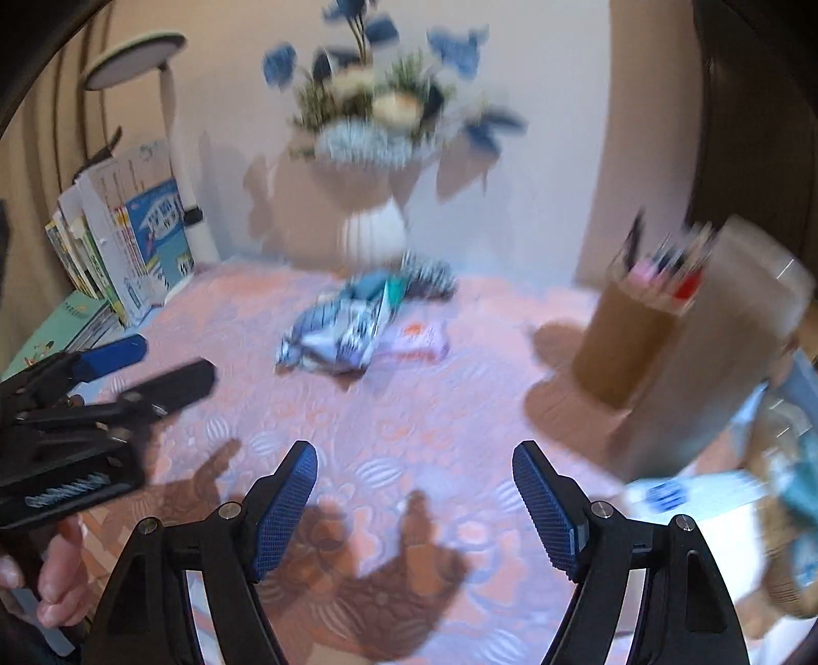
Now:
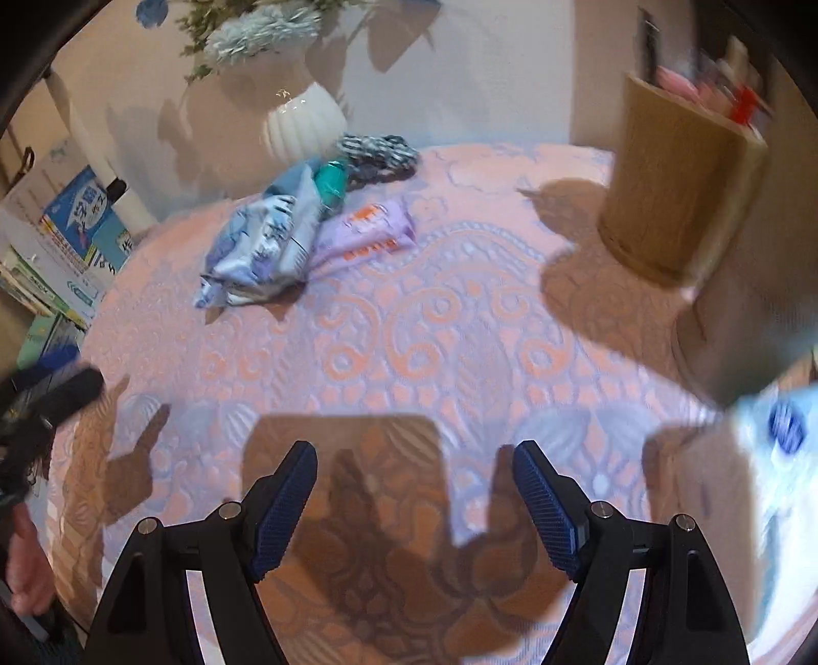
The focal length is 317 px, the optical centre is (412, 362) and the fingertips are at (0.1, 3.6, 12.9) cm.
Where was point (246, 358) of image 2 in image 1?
[314, 410]
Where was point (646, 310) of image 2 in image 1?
[594, 424]
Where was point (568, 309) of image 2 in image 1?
[541, 418]
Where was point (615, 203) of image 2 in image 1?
[585, 350]
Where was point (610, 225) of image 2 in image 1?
[581, 365]
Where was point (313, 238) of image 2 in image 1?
[379, 339]
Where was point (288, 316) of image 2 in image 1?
[350, 389]
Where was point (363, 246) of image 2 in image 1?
[411, 353]
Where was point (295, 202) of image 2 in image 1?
[377, 314]
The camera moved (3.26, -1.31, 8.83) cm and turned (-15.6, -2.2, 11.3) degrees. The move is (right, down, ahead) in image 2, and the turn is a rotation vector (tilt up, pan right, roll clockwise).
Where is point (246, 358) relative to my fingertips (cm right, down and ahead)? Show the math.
In image 1: (314, 410)
Lens distortion: too large to triangulate
Depth ≈ 17.8 cm
Right of the camera ≈ -10.4 cm
Down from the camera ≈ -0.3 cm
Offset = (right, down, depth) − fingertips = (-10.4, -0.3, 17.8) − (0.1, 3.6, 12.9) = (-10.5, -3.9, 4.9) cm
Between the fingers? no
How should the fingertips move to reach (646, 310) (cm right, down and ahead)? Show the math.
In image 1: (594, 424)
Lens distortion: too large to triangulate
Depth ≈ 14.3 cm
Right of the camera ≈ 13.4 cm
Down from the camera ≈ -3.0 cm
Offset = (right, down, depth) − fingertips = (13.4, -3.0, 14.3) − (0.1, 3.6, 12.9) = (13.3, -6.6, 1.4) cm
Between the fingers? no
